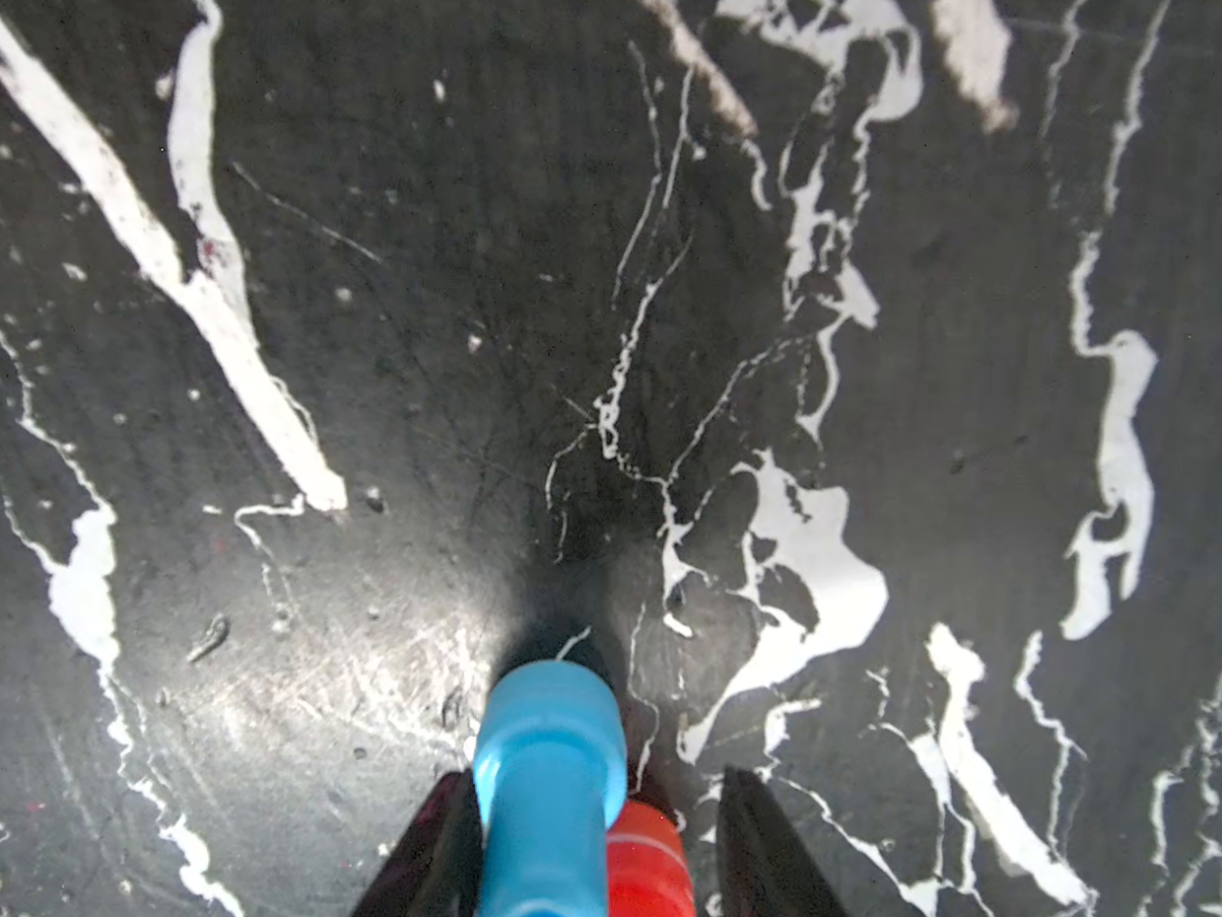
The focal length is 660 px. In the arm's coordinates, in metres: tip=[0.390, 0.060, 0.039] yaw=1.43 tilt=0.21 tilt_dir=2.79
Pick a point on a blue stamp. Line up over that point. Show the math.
Blue stamp: at (550, 812)
Where the gripper would land: (608, 806)
Gap right in the picture: about -0.008 m
Gap up in the picture: about 0.001 m
Picture right, in the arm's axes = (cos(yaw), sin(yaw)) = (cos(1.43), sin(1.43)) = (0.140, 0.990)
Picture up, in the arm's axes = (-sin(yaw), cos(yaw)) = (-0.990, 0.140)
Move = gap right * picture right + gap up * picture up = -0.008 * (0.140, 0.990) + 0.001 * (-0.990, 0.140) = (-0.002, -0.008) m
New position = tip + move = (0.390, 0.060) + (-0.002, -0.008) = (0.388, 0.052) m
Distance to move = sqrt((-0.002)^2 + (-0.008)^2) = 0.008 m
Lined up before moving (within 0.02 m)? 0.008 < 0.02, so yes
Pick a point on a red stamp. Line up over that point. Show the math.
Red stamp: at (644, 895)
Where the gripper would land: (608, 806)
Gap right in the picture: about 0.007 m
Gap up in the picture: about -0.028 m
Picture right, in the arm's axes = (cos(yaw), sin(yaw)) = (cos(1.43), sin(1.43)) = (0.140, 0.990)
Picture up, in the arm's axes = (-sin(yaw), cos(yaw)) = (-0.990, 0.140)
Move = gap right * picture right + gap up * picture up = 0.007 * (0.140, 0.990) + (-0.028) * (-0.990, 0.140) = (0.029, 0.003) m
New position = tip + move = (0.390, 0.060) + (0.029, 0.003) = (0.419, 0.063) m
Distance to move = sqrt(0.029^2 + 0.003^2) = 0.029 m
Lined up before moving (within 0.02 m)? 0.029 >= 0.02, so no
